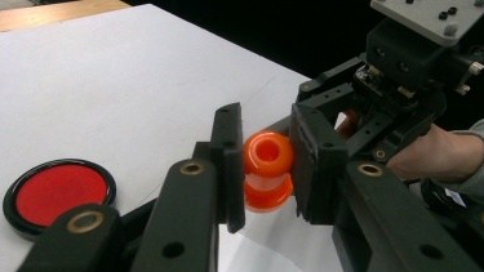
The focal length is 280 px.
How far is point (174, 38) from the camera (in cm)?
46.5
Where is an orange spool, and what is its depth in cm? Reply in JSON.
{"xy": [267, 154], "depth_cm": 10.3}
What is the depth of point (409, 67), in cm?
16.1
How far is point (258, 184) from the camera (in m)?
0.103
